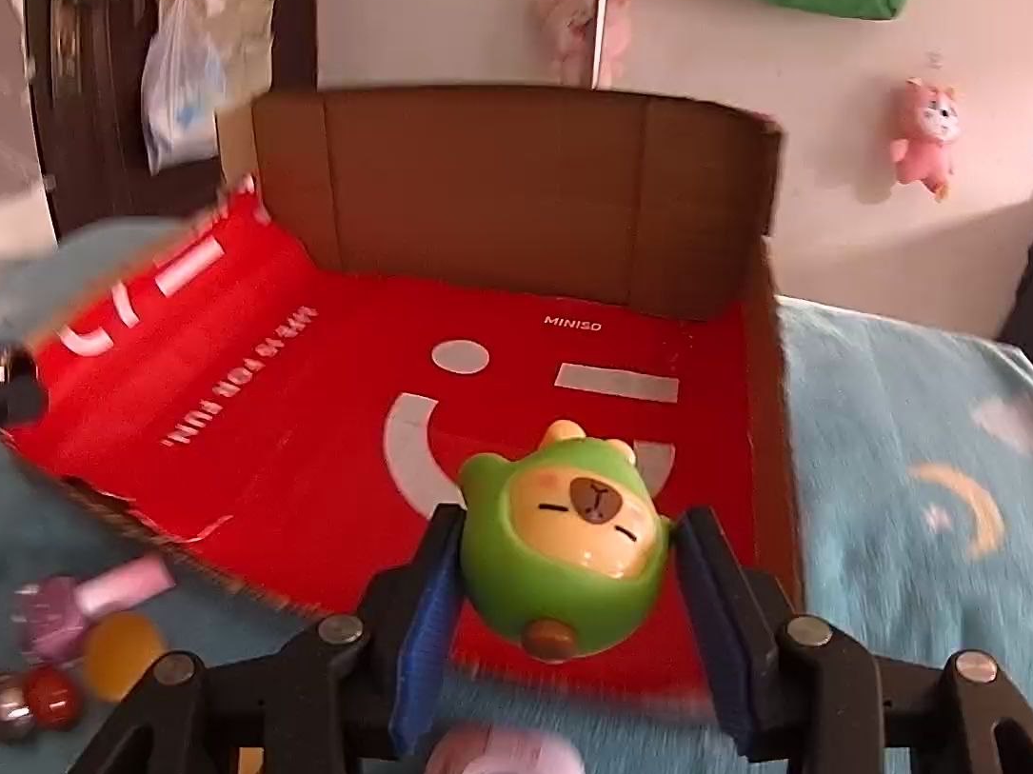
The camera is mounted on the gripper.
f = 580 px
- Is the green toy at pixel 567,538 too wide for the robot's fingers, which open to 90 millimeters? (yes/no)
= no
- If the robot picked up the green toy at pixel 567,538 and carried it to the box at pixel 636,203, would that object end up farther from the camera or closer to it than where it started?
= farther
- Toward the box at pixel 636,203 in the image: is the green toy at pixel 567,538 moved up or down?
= up
